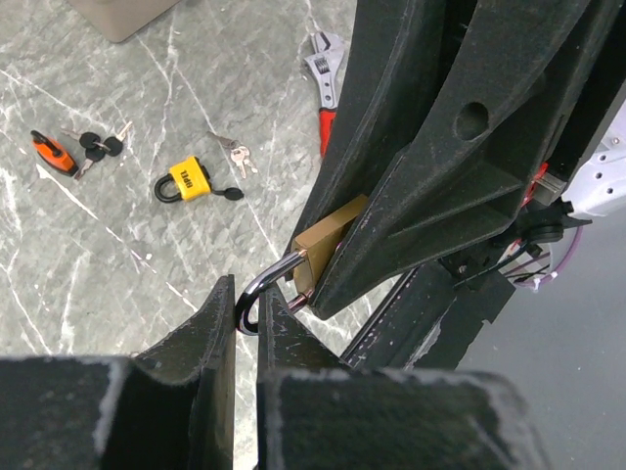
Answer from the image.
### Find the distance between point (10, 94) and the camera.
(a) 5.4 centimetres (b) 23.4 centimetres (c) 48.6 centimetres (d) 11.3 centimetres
(c) 48.6 centimetres

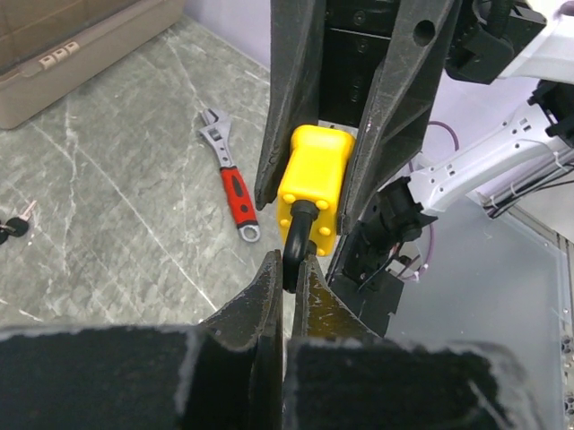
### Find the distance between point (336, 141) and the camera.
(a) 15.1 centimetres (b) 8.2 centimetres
(a) 15.1 centimetres

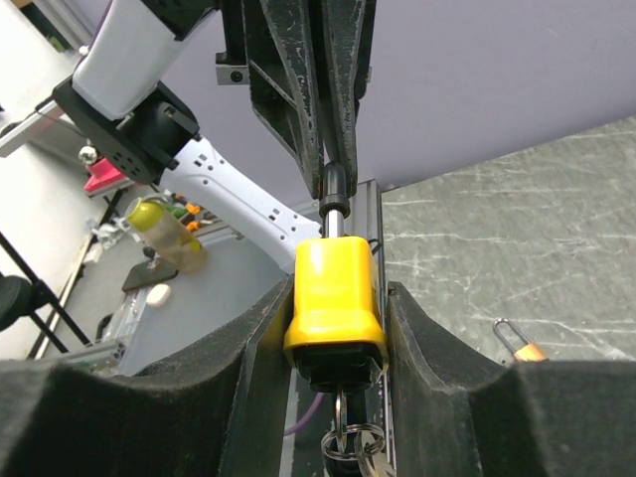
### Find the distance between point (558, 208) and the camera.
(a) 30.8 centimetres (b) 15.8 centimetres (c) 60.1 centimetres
(c) 60.1 centimetres

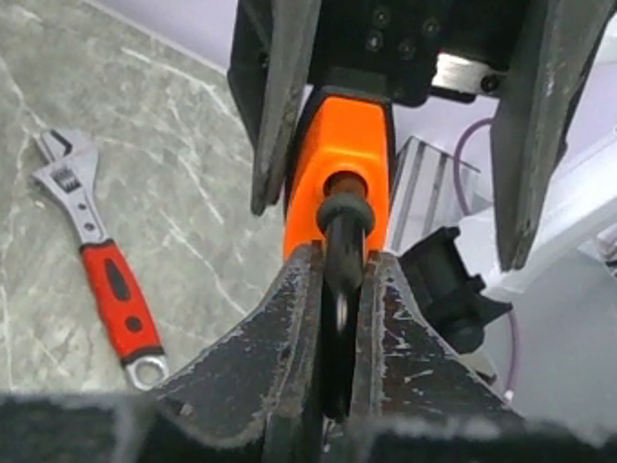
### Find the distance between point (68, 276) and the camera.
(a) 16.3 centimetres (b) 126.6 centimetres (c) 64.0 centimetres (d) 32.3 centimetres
(c) 64.0 centimetres

